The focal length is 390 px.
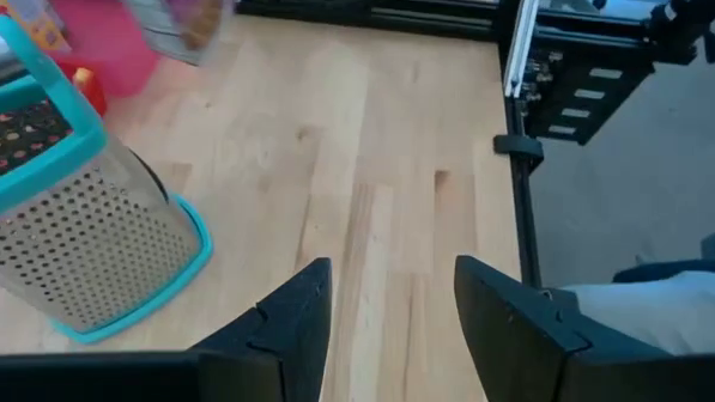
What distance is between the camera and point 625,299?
0.653 meters

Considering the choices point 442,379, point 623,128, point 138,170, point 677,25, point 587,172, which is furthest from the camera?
point 623,128

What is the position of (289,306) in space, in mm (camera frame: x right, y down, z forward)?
(-13, 20, 75)

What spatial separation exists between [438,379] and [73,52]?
0.616 meters

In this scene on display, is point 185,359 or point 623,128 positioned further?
point 623,128

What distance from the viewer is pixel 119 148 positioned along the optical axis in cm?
26.3

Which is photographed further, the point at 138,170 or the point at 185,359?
the point at 138,170

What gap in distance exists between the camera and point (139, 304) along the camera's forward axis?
350 millimetres

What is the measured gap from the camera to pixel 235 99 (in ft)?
1.648

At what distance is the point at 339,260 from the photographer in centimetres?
39.8

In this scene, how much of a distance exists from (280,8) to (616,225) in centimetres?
136.0

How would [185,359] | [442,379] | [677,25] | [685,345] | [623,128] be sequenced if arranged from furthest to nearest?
[623,128] → [685,345] → [677,25] → [442,379] → [185,359]

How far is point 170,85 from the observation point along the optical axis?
1.667 ft

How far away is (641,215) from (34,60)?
1.706m

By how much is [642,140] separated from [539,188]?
564 mm

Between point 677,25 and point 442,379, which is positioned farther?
point 677,25

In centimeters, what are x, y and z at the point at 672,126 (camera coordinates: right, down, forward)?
(133.8, -31.8, 163.8)

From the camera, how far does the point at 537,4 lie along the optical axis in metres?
0.502

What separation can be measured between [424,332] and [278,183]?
0.731ft

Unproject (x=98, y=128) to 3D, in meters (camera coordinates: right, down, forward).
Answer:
(-0.159, -0.045, 0.235)

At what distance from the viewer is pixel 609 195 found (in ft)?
4.723

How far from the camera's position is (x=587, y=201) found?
141.8 cm

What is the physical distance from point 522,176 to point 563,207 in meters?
1.080
